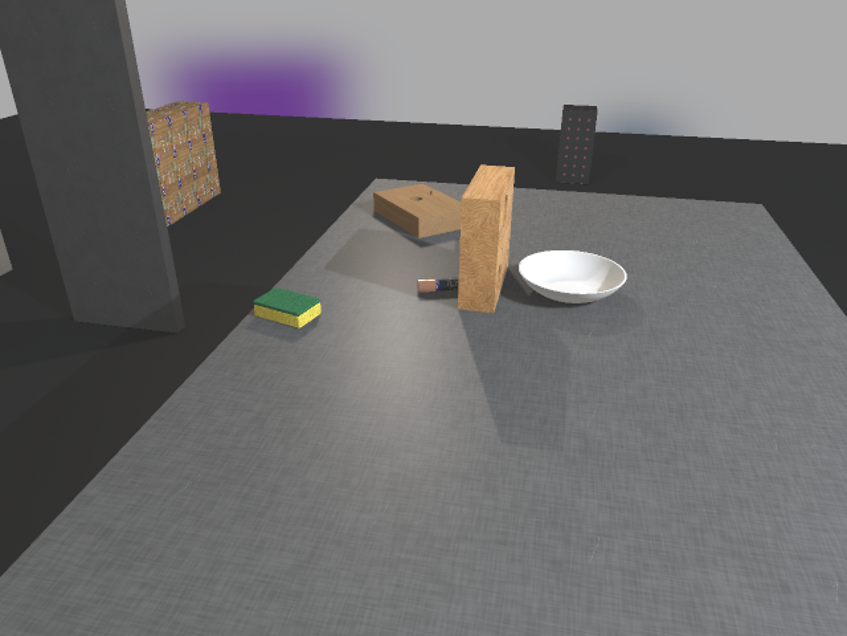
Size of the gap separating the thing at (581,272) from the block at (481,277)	0.025 m
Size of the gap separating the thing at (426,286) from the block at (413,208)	0.232 m
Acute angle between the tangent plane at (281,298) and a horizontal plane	0°
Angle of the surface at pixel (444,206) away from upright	89°
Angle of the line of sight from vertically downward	62°
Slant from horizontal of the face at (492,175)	0°
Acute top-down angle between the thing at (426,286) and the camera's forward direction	81°
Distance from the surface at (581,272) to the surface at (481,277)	0.231 m
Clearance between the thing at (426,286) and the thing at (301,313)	0.168 m
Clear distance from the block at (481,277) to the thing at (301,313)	0.216 m
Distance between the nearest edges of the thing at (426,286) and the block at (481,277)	0.008 m
